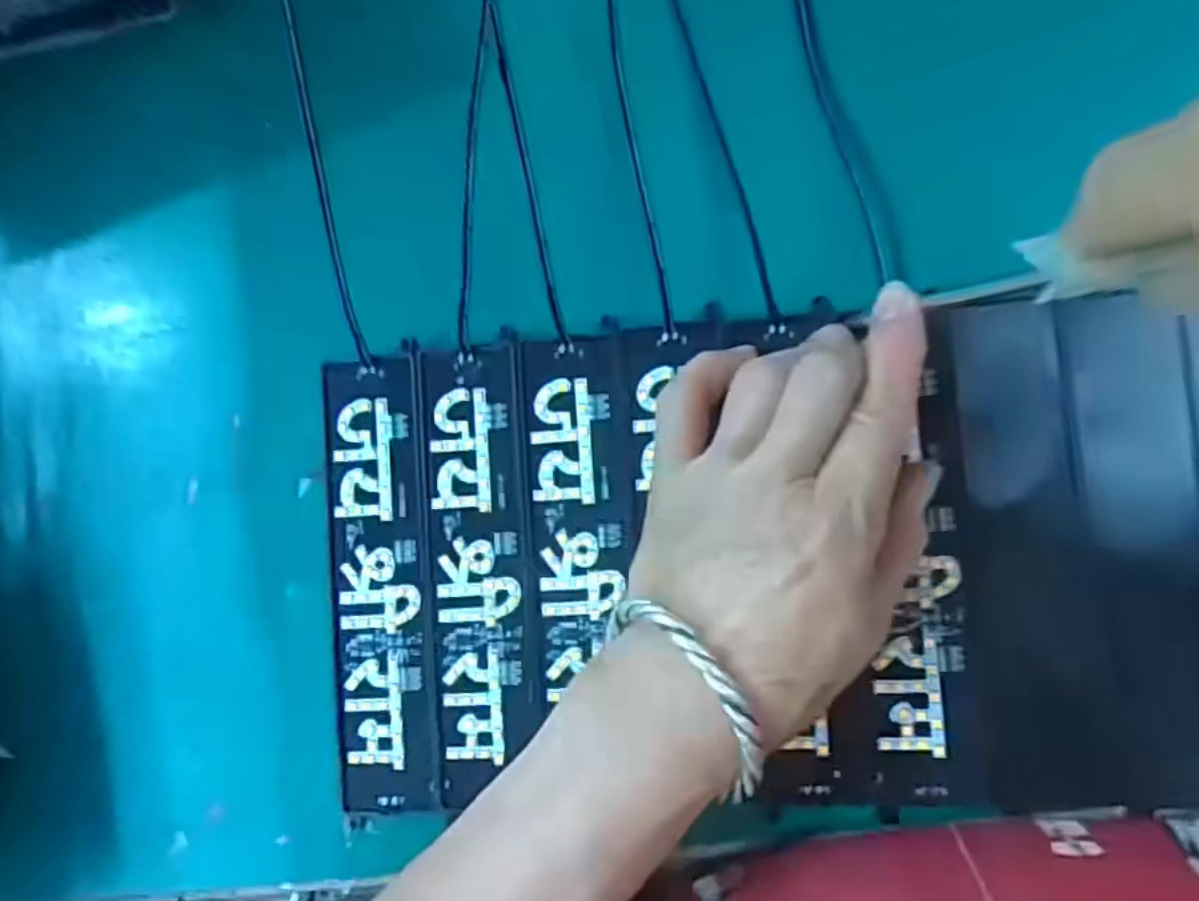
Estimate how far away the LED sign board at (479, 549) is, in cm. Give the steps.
Edges: (447, 349), (470, 801)
True size ≈ 17.0 cm
Size in pixels = √((470 - 447)² + (801 - 349)²) = 453 px
Focal length ≈ 800 px
Distance from the camera = focal length · true size / size in pixels = 800 · 17.0 / 453 = 30.0 cm
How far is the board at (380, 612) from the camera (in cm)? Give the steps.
Edges: (369, 365), (391, 812)
True size ≈ 17.1 cm
Size in pixels = √((391 - 369)² + (812 - 365)²) = 448 px
Distance from the camera = focal length · true size / size in pixels = 800 · 17.1 / 448 = 30.5 cm
